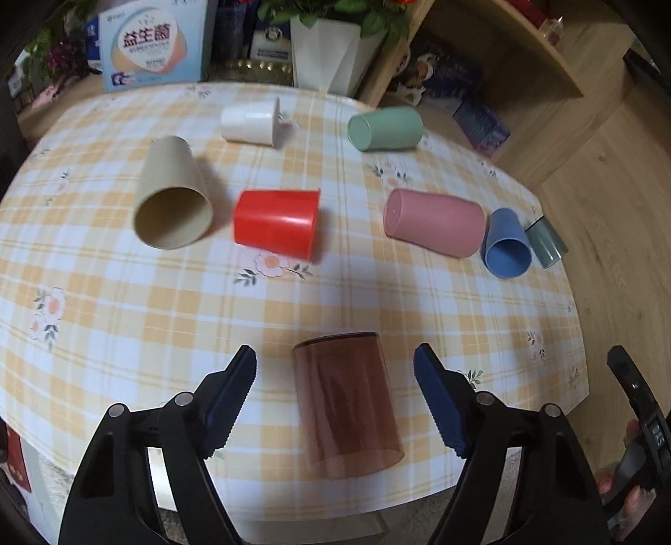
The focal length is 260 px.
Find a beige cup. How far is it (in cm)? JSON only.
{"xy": [173, 212], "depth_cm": 21.0}
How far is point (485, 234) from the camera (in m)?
0.36
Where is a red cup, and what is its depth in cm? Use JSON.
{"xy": [278, 222], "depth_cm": 19.0}
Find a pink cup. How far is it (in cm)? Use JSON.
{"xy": [446, 224], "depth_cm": 25.0}
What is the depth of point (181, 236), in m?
0.21
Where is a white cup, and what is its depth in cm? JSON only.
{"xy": [250, 122], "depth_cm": 24.7}
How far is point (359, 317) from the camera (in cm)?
23.4
